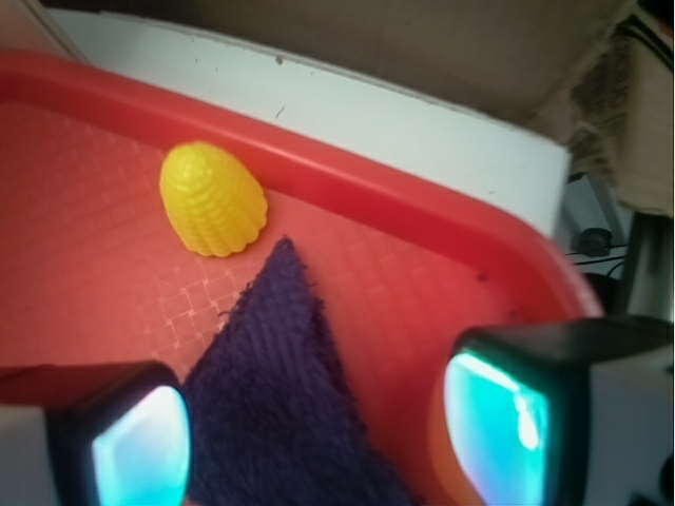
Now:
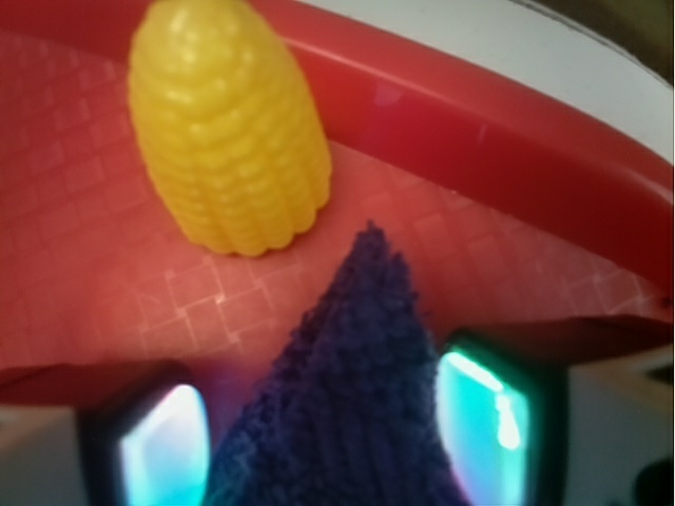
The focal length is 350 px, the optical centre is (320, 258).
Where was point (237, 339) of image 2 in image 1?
[216, 304]
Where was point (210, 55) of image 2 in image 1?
[194, 173]
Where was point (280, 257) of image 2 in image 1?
[239, 257]
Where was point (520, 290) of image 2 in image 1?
[378, 271]
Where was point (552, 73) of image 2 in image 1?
[411, 136]
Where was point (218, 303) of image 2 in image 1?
[205, 284]
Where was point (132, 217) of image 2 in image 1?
[154, 237]
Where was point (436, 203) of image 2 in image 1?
[329, 223]
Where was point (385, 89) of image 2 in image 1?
[290, 164]
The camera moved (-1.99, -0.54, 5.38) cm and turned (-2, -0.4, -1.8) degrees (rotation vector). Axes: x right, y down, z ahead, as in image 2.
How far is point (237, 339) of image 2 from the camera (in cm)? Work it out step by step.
In image 1: (216, 304)
Lens distortion: small
With the camera's turn undone = (216, 304) rotated by (2, 0.4, 1.8) degrees = (218, 288)
Parallax in y = 288 - 339 = -51 px
Pixels from centre = 288 - 258 = 30 px
Depth = (focal length · move down - pixels from centre · move ahead) / parallax = (350 · (-0.54) - 30 · 5.38) / (-51) = (-189 - 161.4) / (-51) = -350.4 / (-51) = 6.9 cm
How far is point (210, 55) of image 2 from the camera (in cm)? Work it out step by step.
In image 1: (194, 173)
Lens distortion: too large to triangulate
Depth by eye ≈ 3.4 cm
